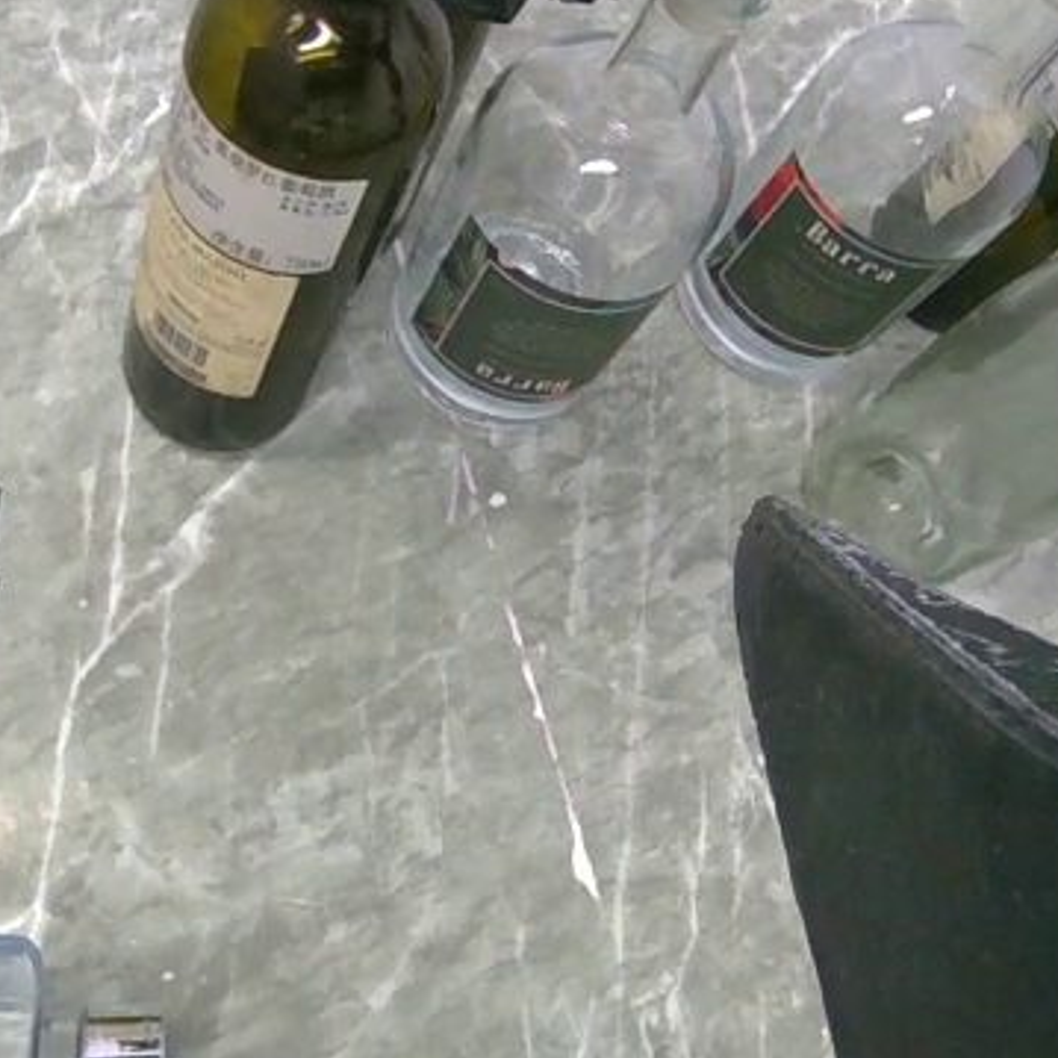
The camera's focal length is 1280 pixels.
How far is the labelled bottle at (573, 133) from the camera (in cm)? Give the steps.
Physical span ≈ 8.7 cm
Endpoints: (490, 91), (721, 209)
Apparent span = √((721 − 490)² + (209 − 91)²) = 259 px
Depth = focal length × physical span ÷ apparent span = 1280 × 8.7 ÷ 259 = 43.0 cm
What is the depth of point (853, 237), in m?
0.478
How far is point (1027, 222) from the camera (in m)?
0.543
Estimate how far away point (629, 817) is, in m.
0.467
